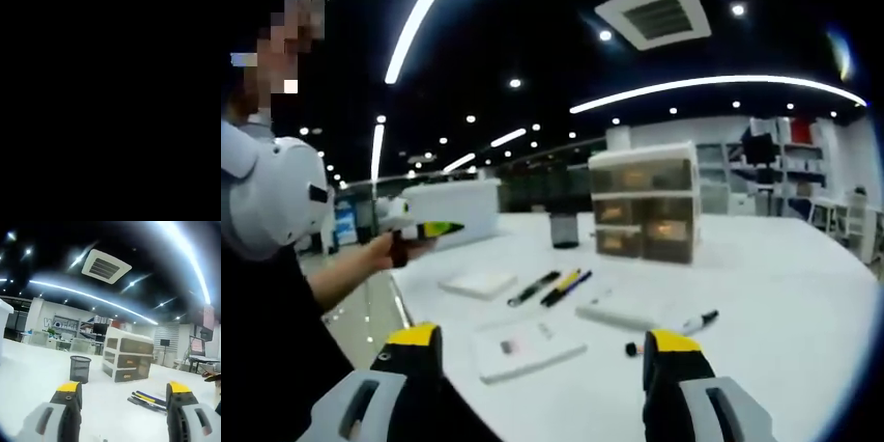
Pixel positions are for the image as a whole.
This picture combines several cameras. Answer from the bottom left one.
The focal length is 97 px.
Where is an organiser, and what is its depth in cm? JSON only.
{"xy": [128, 354], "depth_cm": 41.9}
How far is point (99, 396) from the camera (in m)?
0.265
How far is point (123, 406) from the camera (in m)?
0.230
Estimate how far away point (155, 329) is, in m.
5.851
